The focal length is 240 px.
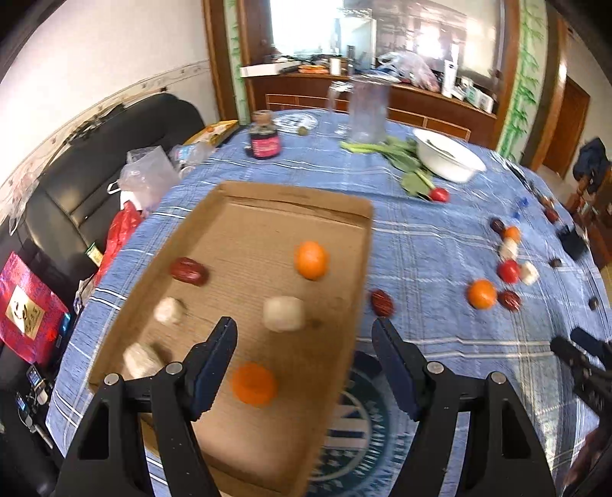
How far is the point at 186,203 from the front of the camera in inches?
12.45

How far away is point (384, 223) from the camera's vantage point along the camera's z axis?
0.288 meters

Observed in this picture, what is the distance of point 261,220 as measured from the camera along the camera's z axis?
0.293 meters

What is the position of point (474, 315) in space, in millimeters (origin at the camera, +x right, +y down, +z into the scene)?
(181, 62, 198)

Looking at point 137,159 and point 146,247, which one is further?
point 137,159

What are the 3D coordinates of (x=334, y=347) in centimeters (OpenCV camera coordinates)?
(2.5, 7.6, 18.9)

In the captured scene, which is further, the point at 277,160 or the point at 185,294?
the point at 277,160

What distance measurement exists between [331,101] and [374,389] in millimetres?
446

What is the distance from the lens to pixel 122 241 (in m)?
0.518

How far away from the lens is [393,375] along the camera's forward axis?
0.259ft

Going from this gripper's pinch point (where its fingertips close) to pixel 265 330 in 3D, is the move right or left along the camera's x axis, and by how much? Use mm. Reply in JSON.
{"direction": "left", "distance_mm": 34}

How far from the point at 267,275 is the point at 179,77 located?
1549mm

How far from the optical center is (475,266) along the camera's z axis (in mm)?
236

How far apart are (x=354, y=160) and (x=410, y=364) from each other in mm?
388

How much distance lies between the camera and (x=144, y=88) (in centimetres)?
82.1

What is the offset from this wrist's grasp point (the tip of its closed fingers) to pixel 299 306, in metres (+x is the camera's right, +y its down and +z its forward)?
(-0.004, 0.005, 0.057)

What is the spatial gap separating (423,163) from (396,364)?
0.398 metres

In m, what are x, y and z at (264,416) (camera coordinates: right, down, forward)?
(-0.032, 0.124, 0.151)

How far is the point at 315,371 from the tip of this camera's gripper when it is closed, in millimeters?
74

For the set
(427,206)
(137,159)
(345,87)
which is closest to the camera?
(427,206)

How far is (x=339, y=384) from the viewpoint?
142 millimetres

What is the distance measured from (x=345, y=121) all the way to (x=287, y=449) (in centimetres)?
64.1

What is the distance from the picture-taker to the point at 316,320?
0.206 meters

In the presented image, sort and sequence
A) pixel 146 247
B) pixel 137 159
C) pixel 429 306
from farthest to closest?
pixel 137 159
pixel 146 247
pixel 429 306

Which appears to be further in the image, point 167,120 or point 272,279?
point 167,120

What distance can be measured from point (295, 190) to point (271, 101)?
3.426 feet

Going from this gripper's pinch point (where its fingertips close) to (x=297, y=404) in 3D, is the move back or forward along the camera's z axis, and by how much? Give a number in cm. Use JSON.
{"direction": "forward", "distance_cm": 2.7}
